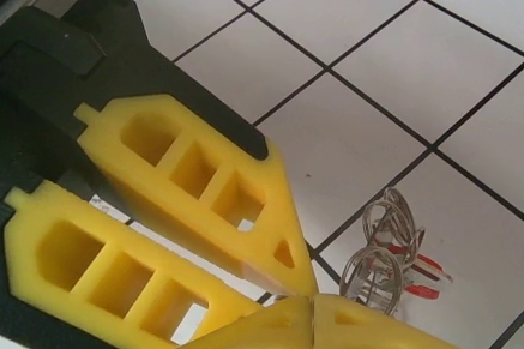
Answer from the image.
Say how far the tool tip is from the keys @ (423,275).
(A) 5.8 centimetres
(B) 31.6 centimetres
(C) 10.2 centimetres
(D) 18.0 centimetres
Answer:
D
